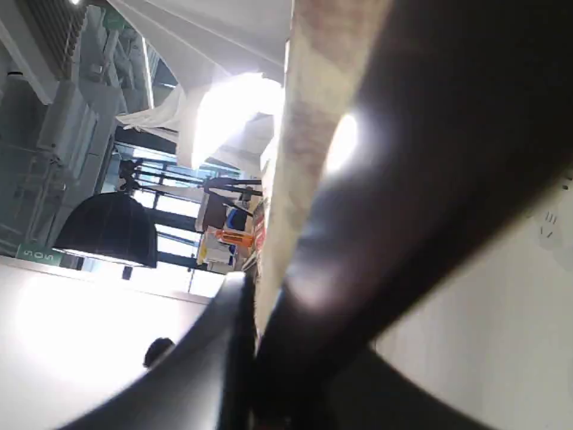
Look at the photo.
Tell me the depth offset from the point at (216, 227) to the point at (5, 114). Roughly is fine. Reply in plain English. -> by 0.9 m
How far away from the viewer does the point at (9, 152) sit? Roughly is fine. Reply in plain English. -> It's about 4.6 m away.
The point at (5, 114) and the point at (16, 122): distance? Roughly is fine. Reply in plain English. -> I'd say 0.2 m.
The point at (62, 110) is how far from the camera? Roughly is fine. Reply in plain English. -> About 5.0 m from the camera.
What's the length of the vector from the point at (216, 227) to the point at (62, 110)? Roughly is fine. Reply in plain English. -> It's about 2.5 m.
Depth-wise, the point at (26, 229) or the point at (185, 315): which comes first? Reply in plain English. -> Going with the point at (185, 315).
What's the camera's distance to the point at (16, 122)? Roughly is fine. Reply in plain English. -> The point at (16, 122) sits about 4.6 m away.
